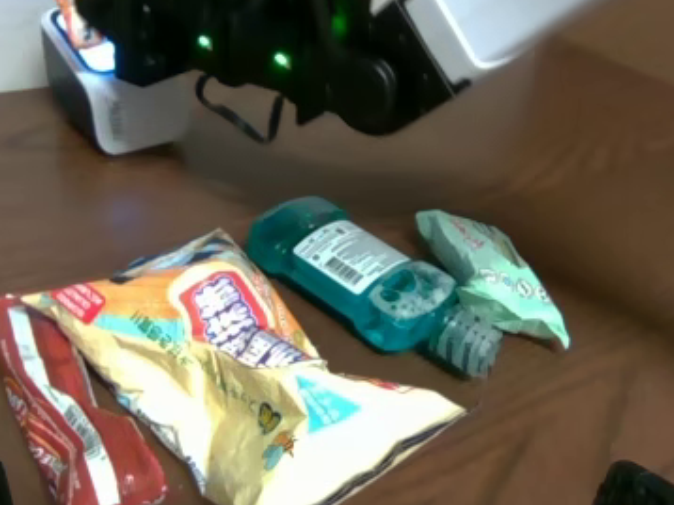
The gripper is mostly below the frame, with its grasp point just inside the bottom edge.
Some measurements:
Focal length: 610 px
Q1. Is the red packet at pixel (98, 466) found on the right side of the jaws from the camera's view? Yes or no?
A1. no

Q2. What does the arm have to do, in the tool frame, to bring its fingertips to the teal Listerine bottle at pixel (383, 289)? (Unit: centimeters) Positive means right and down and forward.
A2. 5.1, 9.5, 25.6

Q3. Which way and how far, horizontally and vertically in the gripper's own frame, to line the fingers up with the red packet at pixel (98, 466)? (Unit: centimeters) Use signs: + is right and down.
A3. -8.3, 11.2

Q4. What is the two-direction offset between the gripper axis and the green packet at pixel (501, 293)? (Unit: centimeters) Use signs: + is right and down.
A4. 12.6, 10.3

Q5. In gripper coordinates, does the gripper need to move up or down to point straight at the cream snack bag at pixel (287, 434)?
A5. down

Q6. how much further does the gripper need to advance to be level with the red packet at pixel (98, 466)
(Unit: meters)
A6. 0.125

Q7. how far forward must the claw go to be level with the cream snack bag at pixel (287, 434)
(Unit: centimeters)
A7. 12.0

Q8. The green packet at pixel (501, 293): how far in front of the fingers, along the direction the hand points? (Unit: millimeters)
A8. 266

